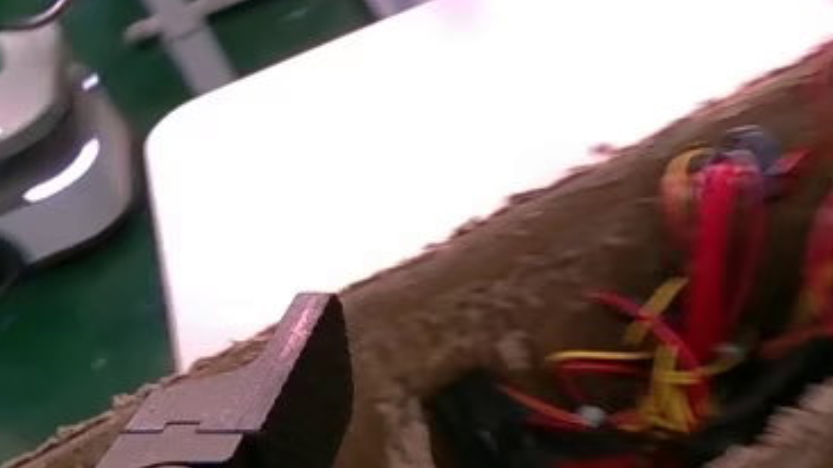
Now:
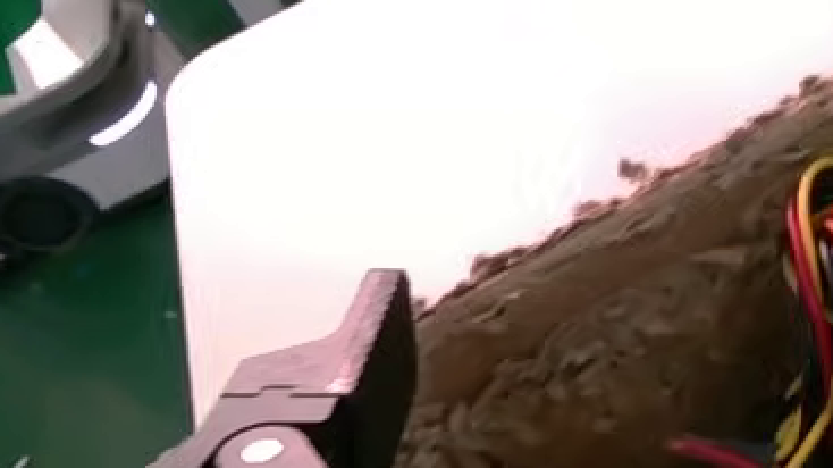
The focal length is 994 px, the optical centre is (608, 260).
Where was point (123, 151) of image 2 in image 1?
[56, 206]
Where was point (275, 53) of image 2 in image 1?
[246, 111]
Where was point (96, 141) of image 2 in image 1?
[30, 196]
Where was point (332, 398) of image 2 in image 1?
moved
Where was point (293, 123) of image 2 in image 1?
[270, 168]
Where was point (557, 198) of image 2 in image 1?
hidden
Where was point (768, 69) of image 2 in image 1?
hidden
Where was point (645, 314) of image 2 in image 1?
[608, 233]
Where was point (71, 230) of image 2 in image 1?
out of view
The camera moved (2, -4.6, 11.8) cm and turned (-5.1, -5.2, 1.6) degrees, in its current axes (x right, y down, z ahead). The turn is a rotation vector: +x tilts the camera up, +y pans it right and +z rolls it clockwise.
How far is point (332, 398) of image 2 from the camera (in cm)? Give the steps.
Same point in image 1: it moved, so can't triangulate
Depth ≈ 11.8 cm
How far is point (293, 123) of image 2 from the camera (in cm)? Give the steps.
Same point in image 1: (270, 168)
Lens distortion: small
With the camera's turn undone = (270, 168) rotated by (5.1, 5.2, -1.6) degrees = (361, 90)
Disparity in x = 361 − 293 = 68 px
Pixels from centre = 361 − 608 = -247 px
Depth = (focal length × move right − pixels from centre × move ahead) ÷ disparity = (994 × 2 − (-247) × 11.8) ÷ 68 = (1988 − (-2914.6)) ÷ 68 = 4902.6 ÷ 68 = 72.1 cm
